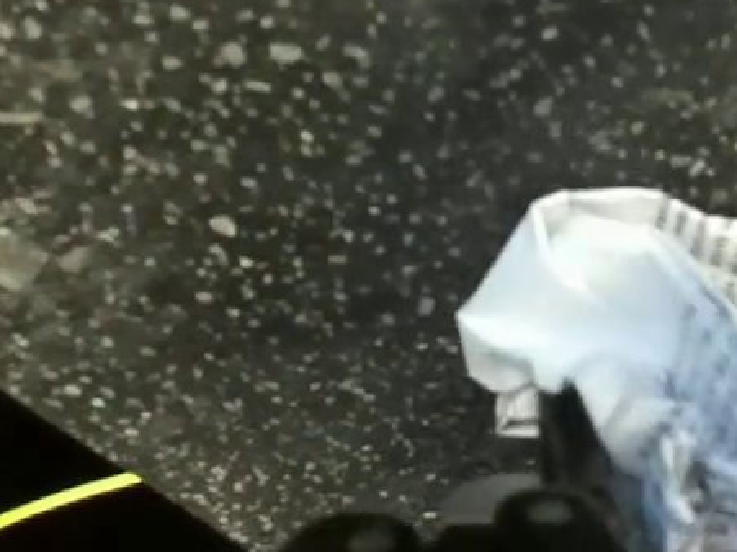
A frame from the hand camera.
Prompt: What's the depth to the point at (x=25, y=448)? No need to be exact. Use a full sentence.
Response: The camera sees the point at (x=25, y=448) at a depth of 72 centimeters.

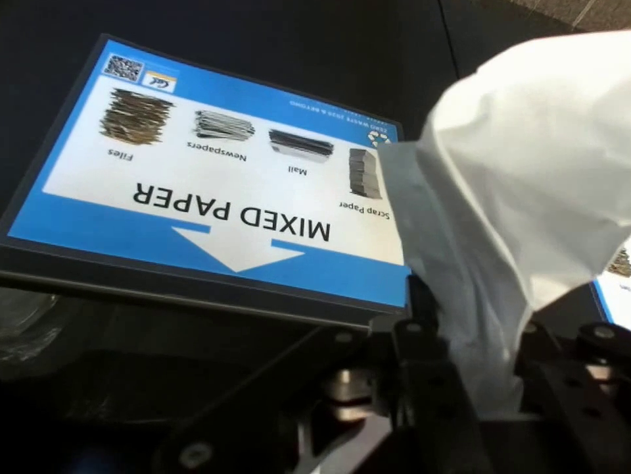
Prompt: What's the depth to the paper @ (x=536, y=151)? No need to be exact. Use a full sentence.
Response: The camera sees the paper @ (x=536, y=151) at a depth of 13 centimeters.

